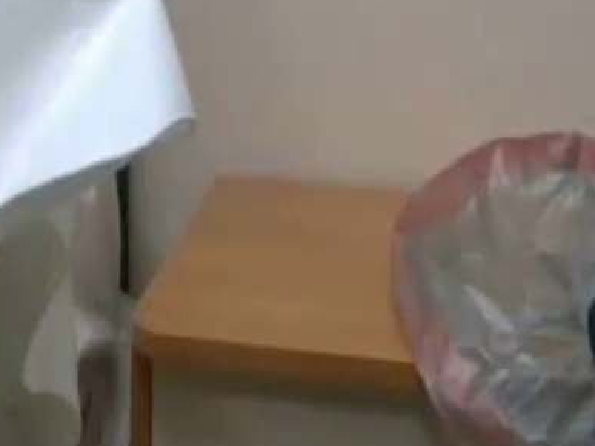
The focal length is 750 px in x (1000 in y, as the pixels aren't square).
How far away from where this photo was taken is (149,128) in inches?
5.71

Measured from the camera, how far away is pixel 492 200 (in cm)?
52.4

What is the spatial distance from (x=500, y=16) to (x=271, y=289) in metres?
0.333

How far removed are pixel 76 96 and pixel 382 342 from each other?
0.311 metres

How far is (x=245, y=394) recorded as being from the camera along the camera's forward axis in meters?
0.448

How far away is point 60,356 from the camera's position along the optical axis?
10.57 inches

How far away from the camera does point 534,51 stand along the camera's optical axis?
2.321ft

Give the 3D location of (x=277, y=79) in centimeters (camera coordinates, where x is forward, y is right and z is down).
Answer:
(72.8, -2.2, -10.2)

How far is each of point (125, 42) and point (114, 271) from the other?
1.838 feet

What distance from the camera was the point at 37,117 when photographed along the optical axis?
152 mm

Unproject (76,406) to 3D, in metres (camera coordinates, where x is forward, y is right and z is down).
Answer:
(0.278, -0.085, 0.053)

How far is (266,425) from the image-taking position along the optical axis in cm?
45.1

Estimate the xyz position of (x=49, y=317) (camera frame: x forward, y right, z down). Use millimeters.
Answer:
(255, -87, 25)

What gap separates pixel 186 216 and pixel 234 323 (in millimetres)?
328

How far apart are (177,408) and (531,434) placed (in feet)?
0.671

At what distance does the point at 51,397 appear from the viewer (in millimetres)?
264

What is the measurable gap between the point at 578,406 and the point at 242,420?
0.188 m

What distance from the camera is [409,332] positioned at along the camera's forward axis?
1.398 feet
